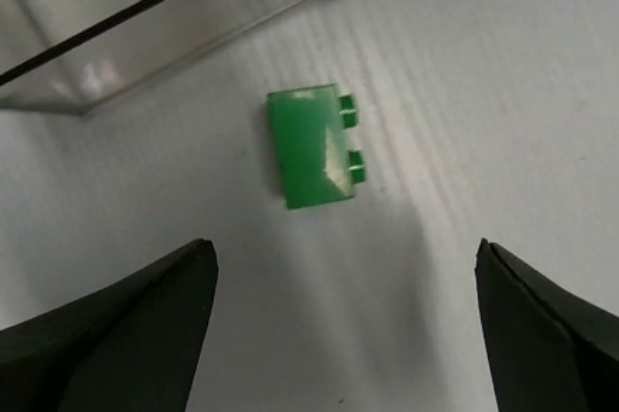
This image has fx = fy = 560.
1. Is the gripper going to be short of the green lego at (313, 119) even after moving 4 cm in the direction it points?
No
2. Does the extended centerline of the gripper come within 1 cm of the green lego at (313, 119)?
No
